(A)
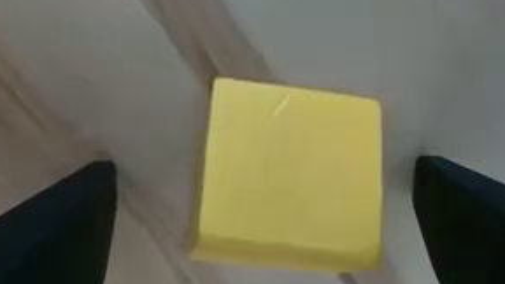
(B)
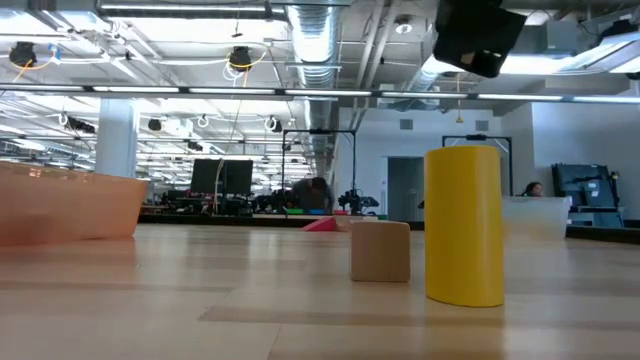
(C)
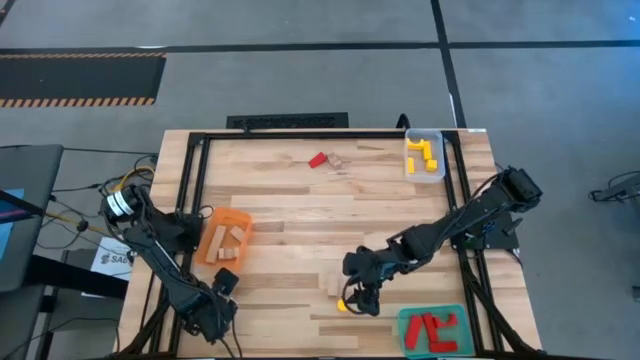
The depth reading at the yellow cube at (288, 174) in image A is 10.3 centimeters.
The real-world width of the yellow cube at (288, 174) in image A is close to 3.3 centimeters.
